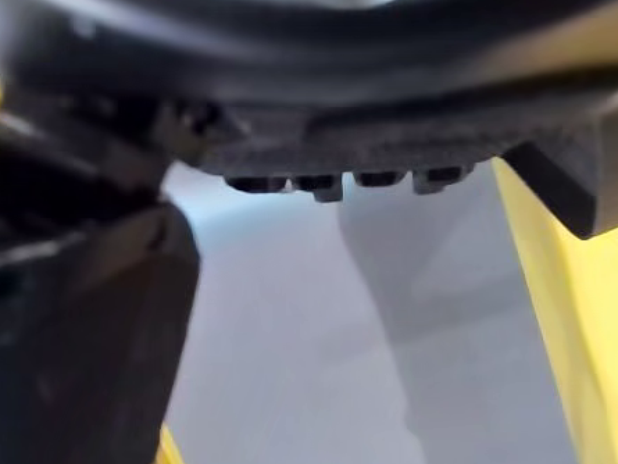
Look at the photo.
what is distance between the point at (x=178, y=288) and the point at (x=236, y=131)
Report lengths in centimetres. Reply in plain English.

The estimated distance from the point at (x=236, y=131) to the point at (x=178, y=288) is 2.5 centimeters.

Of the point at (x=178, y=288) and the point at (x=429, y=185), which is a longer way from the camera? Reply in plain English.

Looking at the point at (x=178, y=288) and the point at (x=429, y=185), the one further back is the point at (x=429, y=185).

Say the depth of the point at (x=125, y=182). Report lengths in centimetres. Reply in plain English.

The point at (x=125, y=182) lies at roughly 5.6 centimeters from the camera.

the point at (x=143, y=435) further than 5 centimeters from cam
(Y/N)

Y

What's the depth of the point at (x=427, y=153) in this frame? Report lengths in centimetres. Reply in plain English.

The point at (x=427, y=153) sits 7.0 centimeters from the camera.

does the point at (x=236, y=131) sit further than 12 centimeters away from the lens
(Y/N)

N

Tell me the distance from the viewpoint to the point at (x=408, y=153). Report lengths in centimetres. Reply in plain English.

The point at (x=408, y=153) lies at roughly 7.0 centimeters from the camera.

